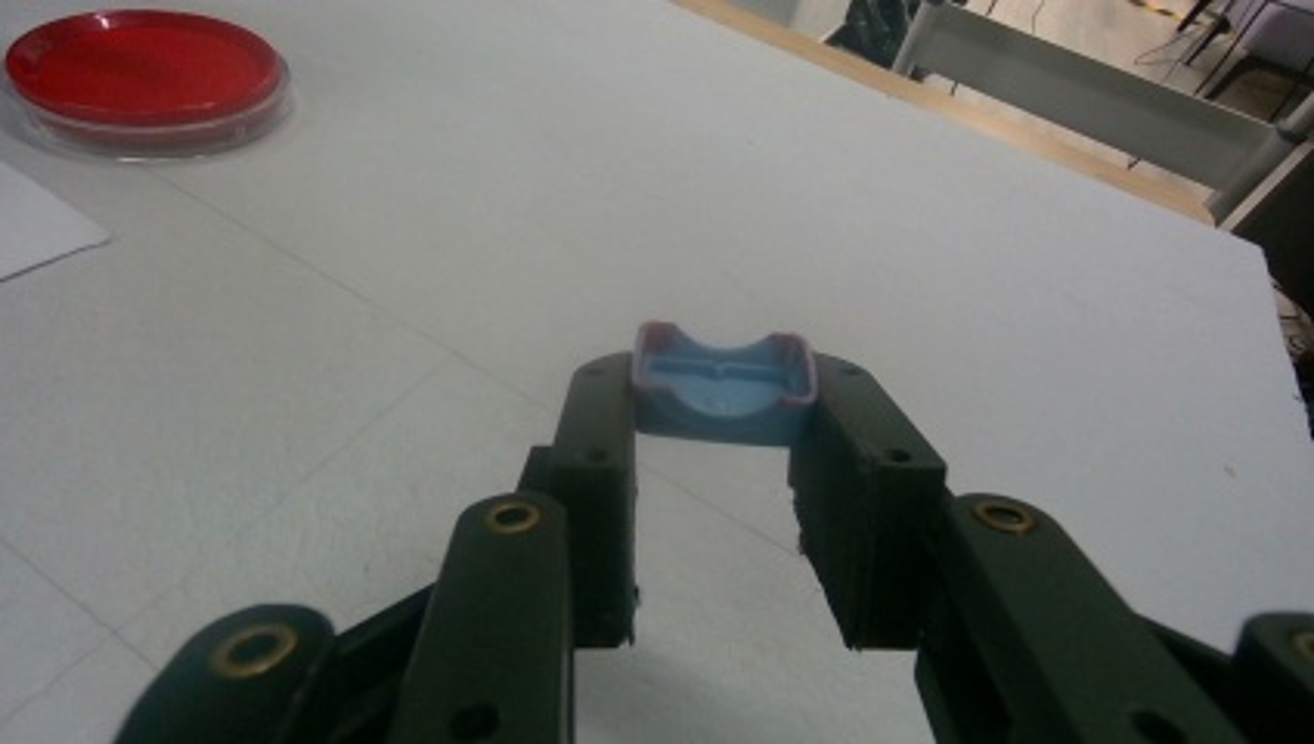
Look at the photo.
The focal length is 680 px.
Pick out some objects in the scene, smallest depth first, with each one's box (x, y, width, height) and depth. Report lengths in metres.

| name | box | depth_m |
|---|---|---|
| red petri dish | [6, 9, 279, 121] | 0.222 |
| gray chair | [893, 0, 421, 223] | 1.439 |

